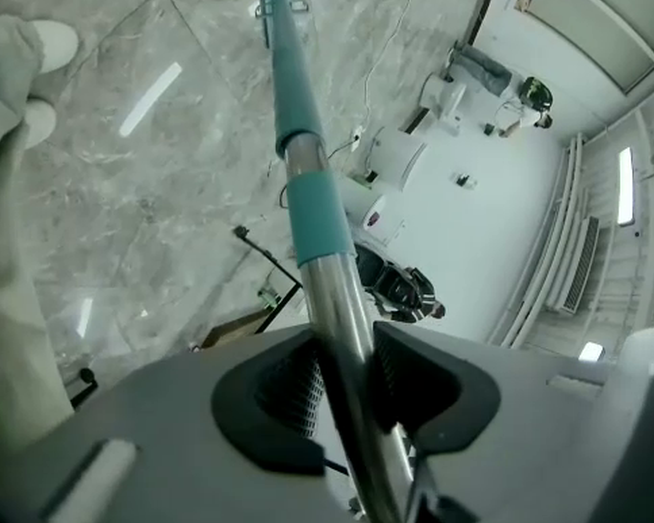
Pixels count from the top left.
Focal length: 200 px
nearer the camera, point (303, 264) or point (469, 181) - point (303, 264)
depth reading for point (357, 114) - 113 centimeters
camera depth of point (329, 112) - 91 centimeters
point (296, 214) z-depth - 11 centimeters
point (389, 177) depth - 196 centimeters
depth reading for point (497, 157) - 214 centimeters
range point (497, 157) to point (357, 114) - 259 centimeters
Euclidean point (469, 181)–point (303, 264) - 302 centimeters
